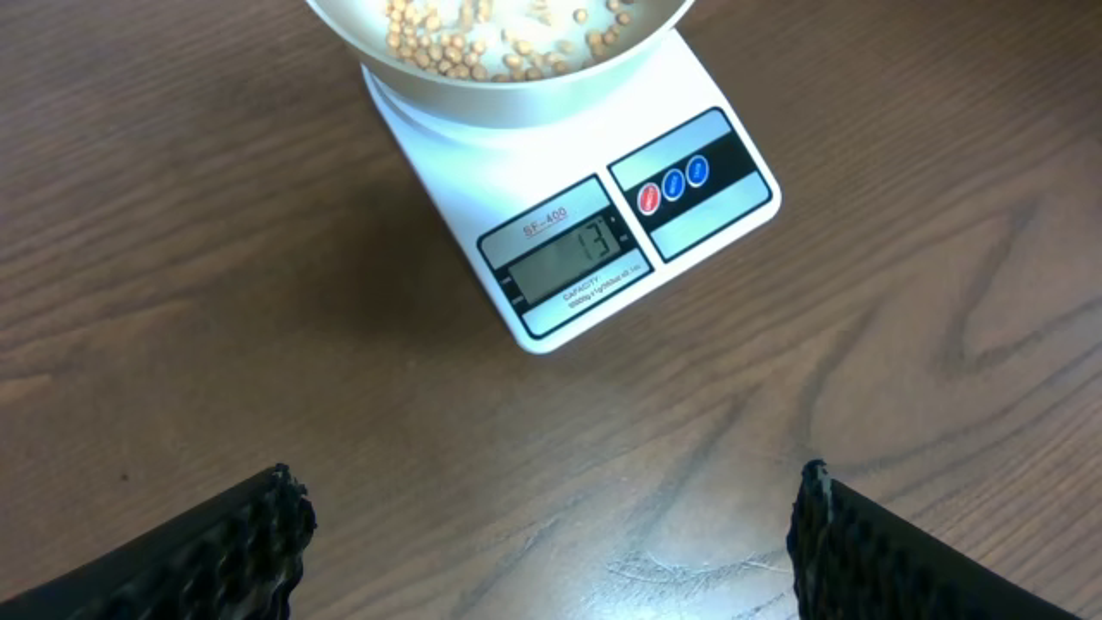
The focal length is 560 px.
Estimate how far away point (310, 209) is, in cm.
28.1
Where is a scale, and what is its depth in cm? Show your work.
Pixel: (591, 200)
Edges: (445, 219), (701, 67)
Size in pixels = √((701 − 445)² + (219 − 67)²) = 298 px
True size ≈ 15.0 cm
Distance = focal length × true size / size in pixels = 560 × 15.0 / 298 = 28.2 cm
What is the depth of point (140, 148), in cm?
28.4
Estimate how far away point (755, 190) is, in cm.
27.7
